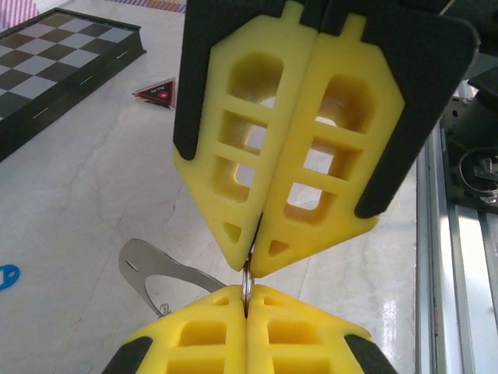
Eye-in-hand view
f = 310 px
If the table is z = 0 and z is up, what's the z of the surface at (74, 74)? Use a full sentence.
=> Relative to the table, the height of the surface at (74, 74) is 3.7 centimeters.
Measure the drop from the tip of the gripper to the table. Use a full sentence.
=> The fingertips are 16.2 centimeters off the table.
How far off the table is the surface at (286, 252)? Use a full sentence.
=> Relative to the table, the height of the surface at (286, 252) is 18.4 centimeters.
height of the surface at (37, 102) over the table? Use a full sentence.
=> Relative to the table, the height of the surface at (37, 102) is 3.5 centimeters.
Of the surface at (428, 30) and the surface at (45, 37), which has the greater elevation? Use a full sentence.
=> Of the surface at (428, 30) and the surface at (45, 37), the surface at (428, 30) is higher.
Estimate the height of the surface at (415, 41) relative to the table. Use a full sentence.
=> Relative to the table, the height of the surface at (415, 41) is 23.1 centimeters.
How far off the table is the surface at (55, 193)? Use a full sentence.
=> Measured up from the table, the surface at (55, 193) is at 0.0 centimeters.
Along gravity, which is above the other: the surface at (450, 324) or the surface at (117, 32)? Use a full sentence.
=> The one that's higher is the surface at (117, 32).
